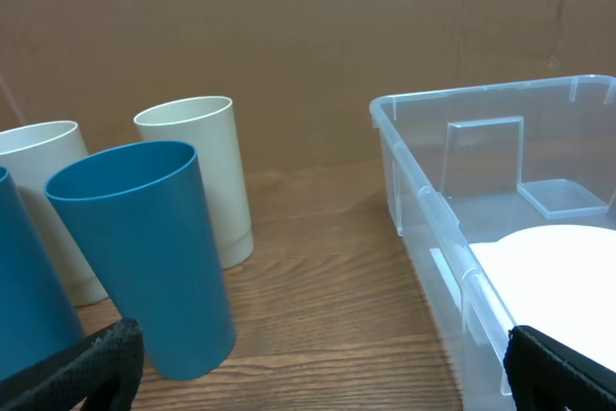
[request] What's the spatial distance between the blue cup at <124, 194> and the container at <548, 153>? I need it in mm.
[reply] approx 466 mm
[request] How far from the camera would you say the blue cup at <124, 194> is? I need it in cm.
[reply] Depth: 19.9 cm.
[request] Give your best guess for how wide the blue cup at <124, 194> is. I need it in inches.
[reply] It's about 3.0 in across.
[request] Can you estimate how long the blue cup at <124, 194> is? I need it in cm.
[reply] 17.8 cm end to end.
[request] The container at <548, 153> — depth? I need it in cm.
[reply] Maybe 45.8 cm.
